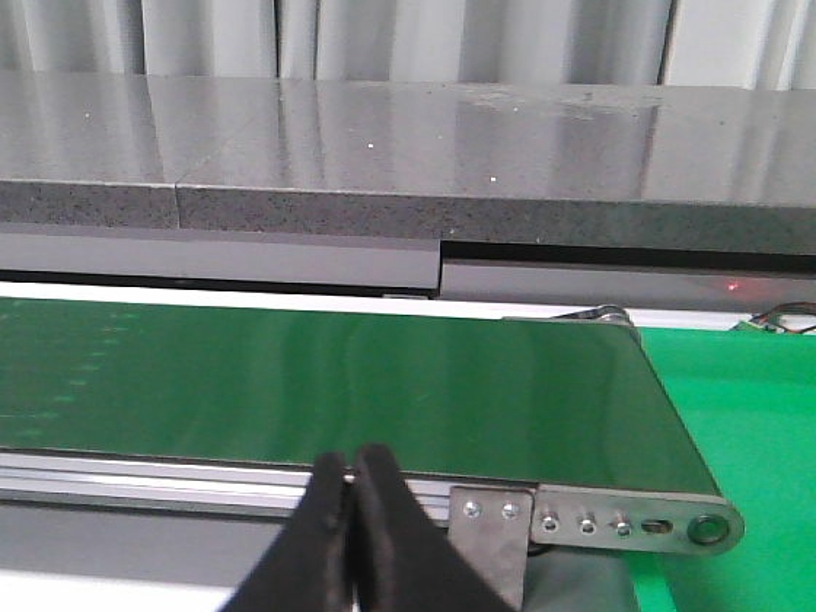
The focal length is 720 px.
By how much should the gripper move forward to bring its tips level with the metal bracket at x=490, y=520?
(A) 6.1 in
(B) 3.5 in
A
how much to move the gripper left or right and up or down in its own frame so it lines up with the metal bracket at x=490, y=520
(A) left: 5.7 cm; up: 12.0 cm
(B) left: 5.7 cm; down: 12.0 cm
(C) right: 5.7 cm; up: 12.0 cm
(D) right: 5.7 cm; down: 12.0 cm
D
